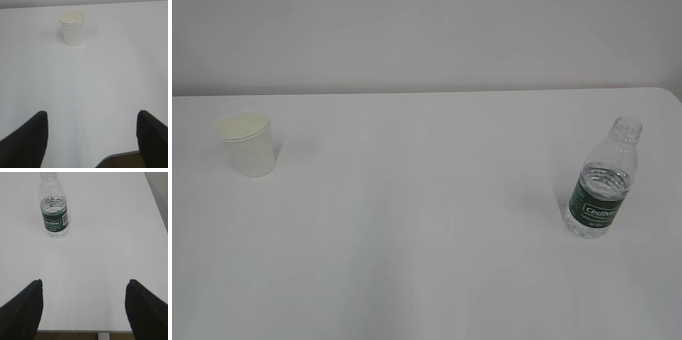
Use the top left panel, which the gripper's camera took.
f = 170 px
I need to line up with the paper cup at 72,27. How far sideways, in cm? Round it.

From here, 5 centimeters to the left.

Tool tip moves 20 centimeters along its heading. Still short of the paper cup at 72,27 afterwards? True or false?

true

